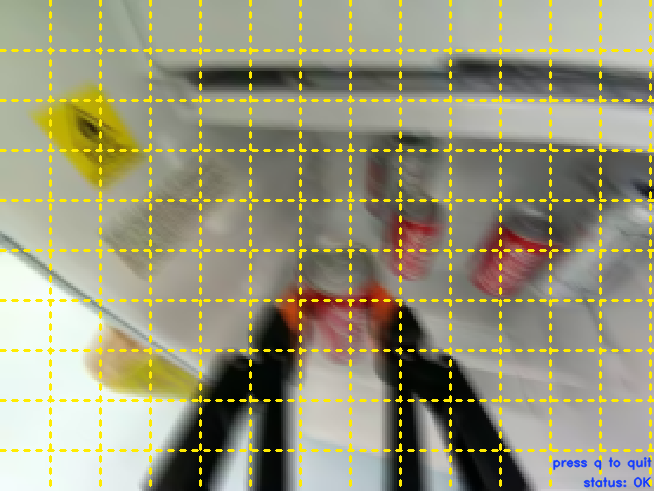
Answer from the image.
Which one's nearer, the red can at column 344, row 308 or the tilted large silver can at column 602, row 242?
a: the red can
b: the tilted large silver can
a
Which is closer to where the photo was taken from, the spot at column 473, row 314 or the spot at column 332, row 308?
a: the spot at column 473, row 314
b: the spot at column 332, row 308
b
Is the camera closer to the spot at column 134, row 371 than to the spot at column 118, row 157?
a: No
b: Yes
a
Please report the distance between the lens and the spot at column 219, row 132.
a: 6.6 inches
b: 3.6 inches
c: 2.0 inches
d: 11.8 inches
a
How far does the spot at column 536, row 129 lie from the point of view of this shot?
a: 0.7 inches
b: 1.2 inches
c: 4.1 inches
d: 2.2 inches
c
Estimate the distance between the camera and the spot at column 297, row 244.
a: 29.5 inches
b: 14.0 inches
b
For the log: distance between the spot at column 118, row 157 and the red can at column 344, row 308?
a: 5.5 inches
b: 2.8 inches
a
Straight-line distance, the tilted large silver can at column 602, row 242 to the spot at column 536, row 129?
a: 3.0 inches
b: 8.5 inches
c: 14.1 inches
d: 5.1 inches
b
